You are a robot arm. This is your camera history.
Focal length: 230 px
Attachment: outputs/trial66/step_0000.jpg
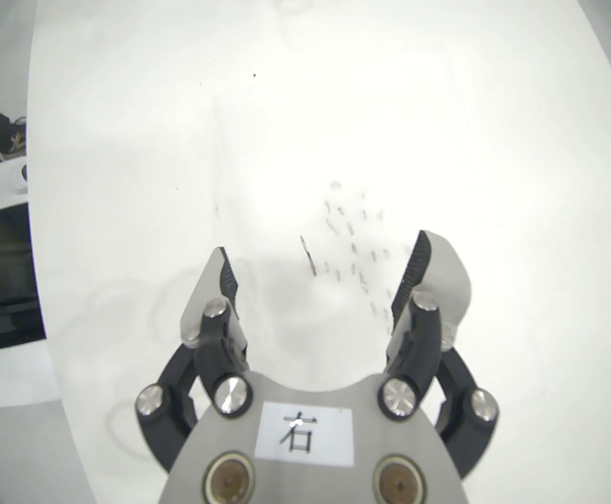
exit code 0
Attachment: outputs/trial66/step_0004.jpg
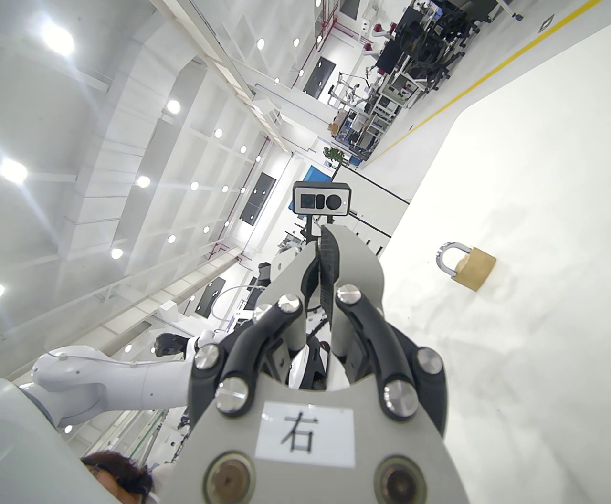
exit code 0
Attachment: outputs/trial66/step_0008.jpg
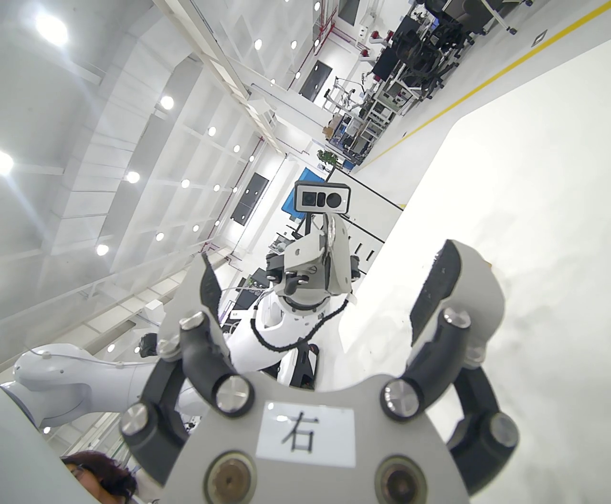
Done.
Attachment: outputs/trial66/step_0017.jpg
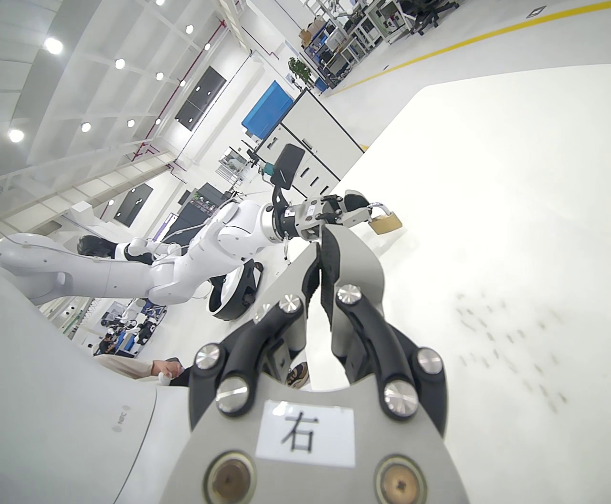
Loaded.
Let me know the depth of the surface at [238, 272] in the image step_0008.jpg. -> Approx. 604.4 cm.
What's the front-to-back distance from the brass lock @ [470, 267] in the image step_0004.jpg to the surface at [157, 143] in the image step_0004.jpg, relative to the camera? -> Approx. 317.2 cm.
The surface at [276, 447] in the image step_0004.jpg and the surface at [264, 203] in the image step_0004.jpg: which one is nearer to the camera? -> The surface at [276, 447] in the image step_0004.jpg.
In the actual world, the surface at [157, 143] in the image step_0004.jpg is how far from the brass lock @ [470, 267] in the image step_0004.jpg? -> Approx. 436.6 cm.
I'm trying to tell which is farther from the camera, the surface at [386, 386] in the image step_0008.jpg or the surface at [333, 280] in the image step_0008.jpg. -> The surface at [333, 280] in the image step_0008.jpg.
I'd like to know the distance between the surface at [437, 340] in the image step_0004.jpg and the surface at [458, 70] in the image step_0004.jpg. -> Approx. 421.6 cm.
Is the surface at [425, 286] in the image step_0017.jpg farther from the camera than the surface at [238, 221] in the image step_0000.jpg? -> Yes.
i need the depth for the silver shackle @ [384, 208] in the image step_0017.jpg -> Approx. 34.6 cm.
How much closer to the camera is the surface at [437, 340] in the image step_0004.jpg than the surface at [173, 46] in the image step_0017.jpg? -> 394.2 cm.
